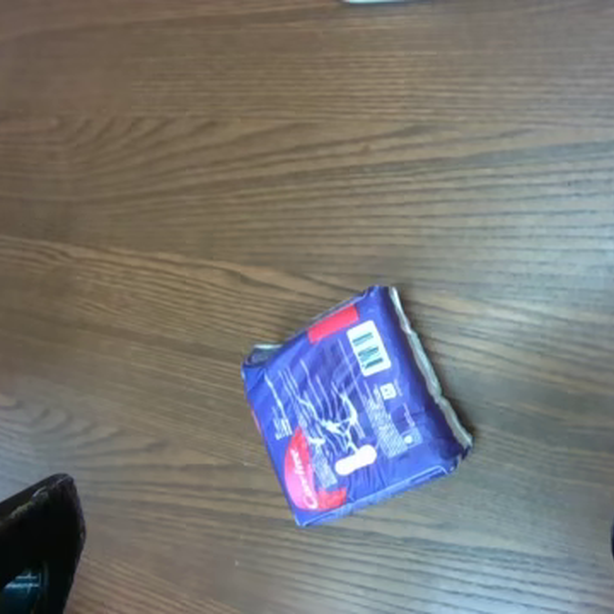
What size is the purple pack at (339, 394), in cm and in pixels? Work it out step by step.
Real size ≈ 12.0 cm
Opposite edges: (307, 329), (391, 495)
Apparent size = √((391 − 307)² + (495 − 329)²) = 186 px
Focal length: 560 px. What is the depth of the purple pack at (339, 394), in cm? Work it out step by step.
Depth = focal length × real size ÷ apparent size = 560 × 12.0 ÷ 186 = 36.1 cm
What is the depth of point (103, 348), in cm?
51.5
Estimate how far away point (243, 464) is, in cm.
45.7
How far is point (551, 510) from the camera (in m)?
0.369
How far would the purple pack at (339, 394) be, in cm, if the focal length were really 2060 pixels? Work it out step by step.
Depth = focal length × real size ÷ apparent size = 2060 × 12.0 ÷ 186 = 132.9 cm
